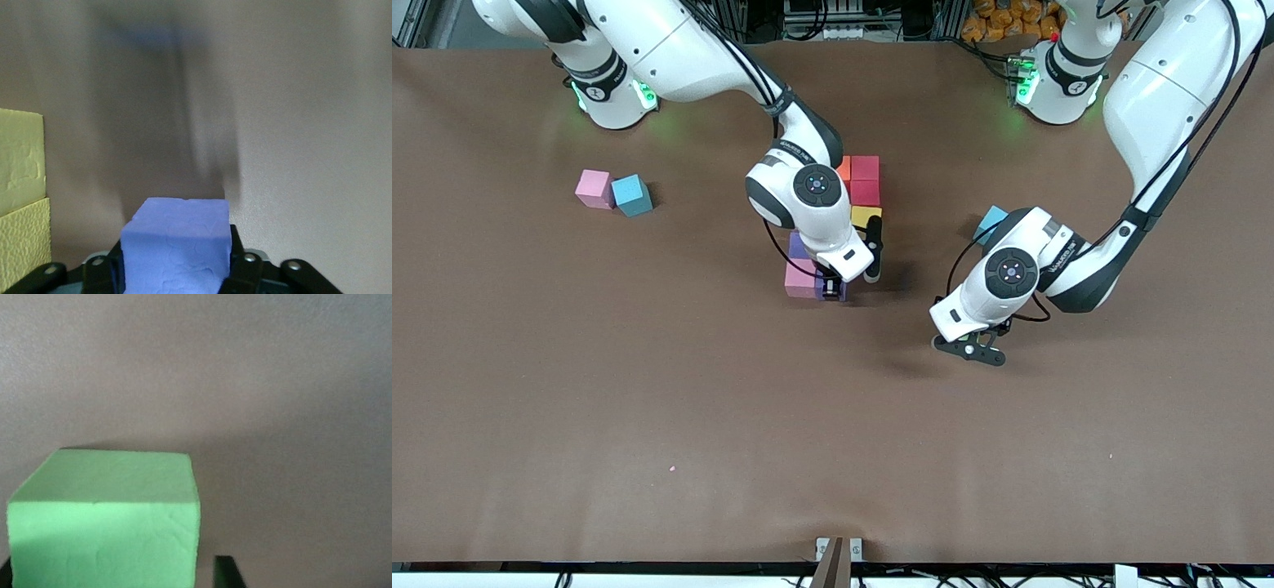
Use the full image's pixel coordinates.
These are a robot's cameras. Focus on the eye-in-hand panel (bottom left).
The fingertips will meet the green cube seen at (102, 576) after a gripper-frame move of 0.1 in left, 0.8 in up and 1.5 in back.
